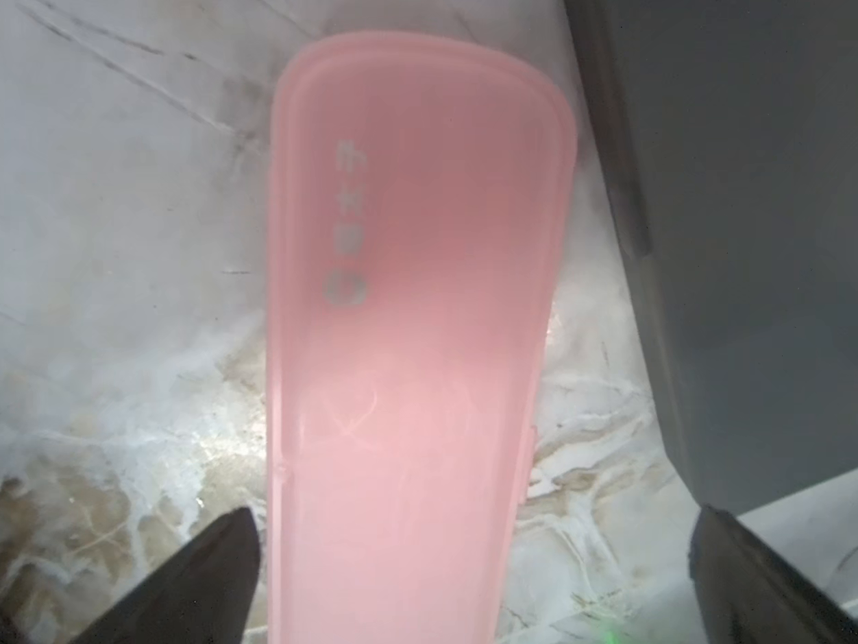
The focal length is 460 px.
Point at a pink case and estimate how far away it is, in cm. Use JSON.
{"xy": [420, 132], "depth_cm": 11.3}
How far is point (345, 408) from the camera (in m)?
0.132
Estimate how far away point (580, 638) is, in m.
0.190
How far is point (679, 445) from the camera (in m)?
0.142
